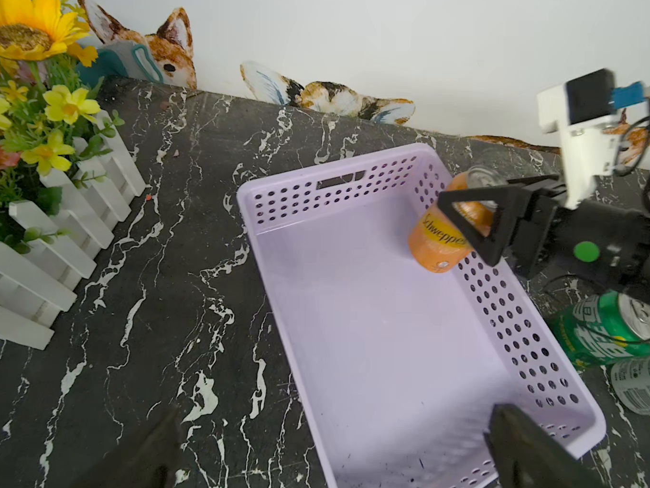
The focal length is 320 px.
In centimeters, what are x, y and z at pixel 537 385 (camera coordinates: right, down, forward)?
(22.8, 14.2, 33.4)

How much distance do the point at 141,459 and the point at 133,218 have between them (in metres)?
0.39

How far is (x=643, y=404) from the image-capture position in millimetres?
351

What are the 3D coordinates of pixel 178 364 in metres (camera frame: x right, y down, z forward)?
(-0.148, 0.115, 0.337)

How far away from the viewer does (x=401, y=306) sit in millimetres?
393

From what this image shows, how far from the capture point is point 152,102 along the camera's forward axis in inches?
19.48

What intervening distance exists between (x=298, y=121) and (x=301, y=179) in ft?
0.63

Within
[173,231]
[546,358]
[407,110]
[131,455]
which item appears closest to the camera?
[131,455]

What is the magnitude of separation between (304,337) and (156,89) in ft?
1.40

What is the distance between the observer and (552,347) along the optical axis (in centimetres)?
30.9

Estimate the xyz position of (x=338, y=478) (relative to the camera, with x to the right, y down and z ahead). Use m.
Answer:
(0.014, 0.209, 0.308)

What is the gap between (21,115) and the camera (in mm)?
242

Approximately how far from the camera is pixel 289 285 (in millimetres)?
387

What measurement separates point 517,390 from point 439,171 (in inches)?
10.21

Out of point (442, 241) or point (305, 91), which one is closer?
point (442, 241)

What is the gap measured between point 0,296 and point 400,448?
377mm

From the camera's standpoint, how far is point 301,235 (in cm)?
41.9

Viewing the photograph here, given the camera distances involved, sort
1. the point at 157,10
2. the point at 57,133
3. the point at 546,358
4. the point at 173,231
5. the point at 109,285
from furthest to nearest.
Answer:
the point at 157,10 → the point at 173,231 → the point at 109,285 → the point at 546,358 → the point at 57,133

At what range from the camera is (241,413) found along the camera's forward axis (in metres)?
0.32

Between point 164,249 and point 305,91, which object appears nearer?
point 164,249

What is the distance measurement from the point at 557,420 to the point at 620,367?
0.14 m

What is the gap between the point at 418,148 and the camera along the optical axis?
40.9cm

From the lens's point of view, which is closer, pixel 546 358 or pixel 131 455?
pixel 131 455
